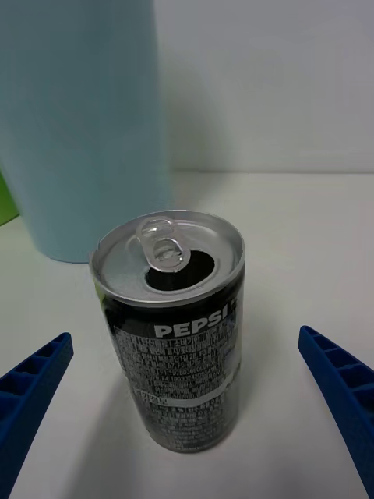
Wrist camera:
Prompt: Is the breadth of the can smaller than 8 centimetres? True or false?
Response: True.

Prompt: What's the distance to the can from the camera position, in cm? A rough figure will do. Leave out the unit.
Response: 9

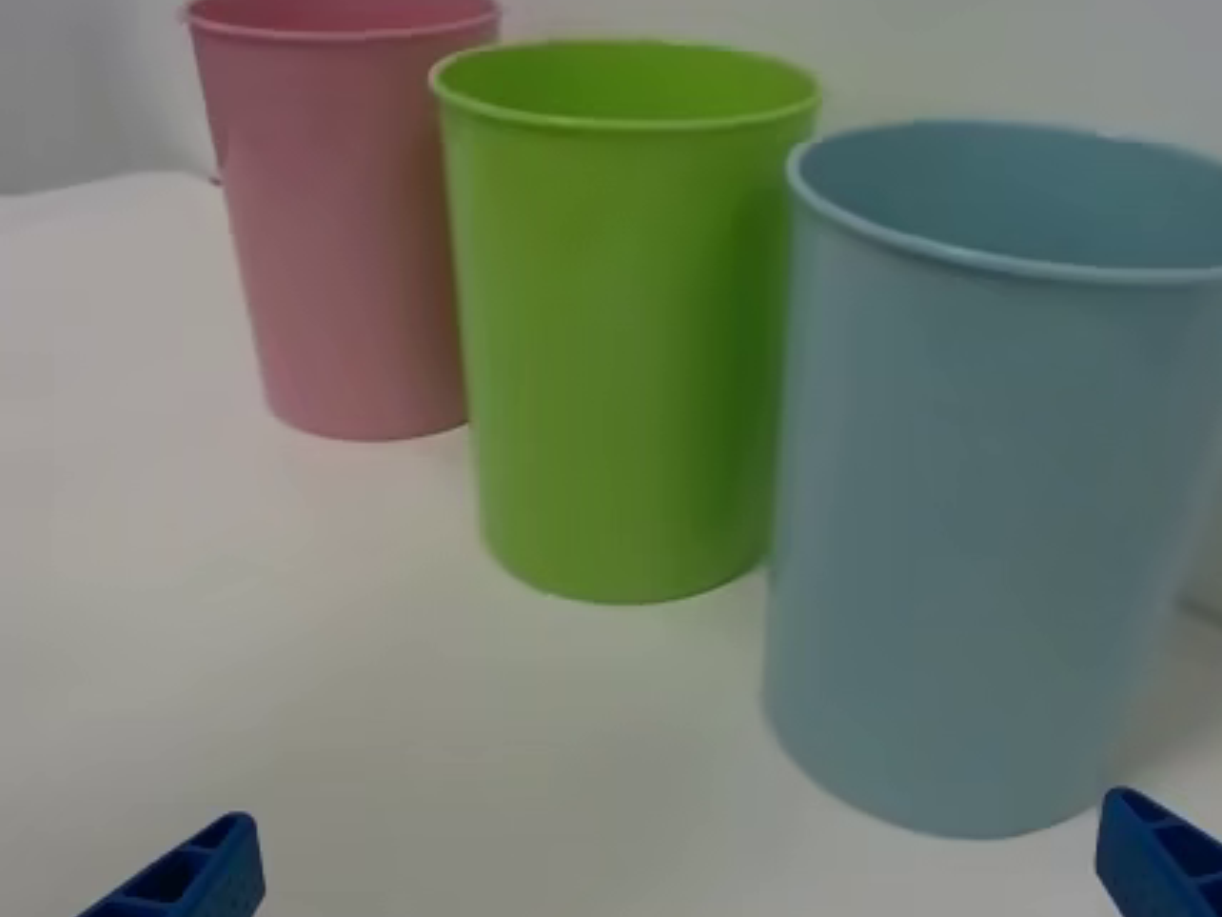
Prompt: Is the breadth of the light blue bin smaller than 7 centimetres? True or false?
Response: False.

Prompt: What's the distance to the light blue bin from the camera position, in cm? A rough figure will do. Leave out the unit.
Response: 32

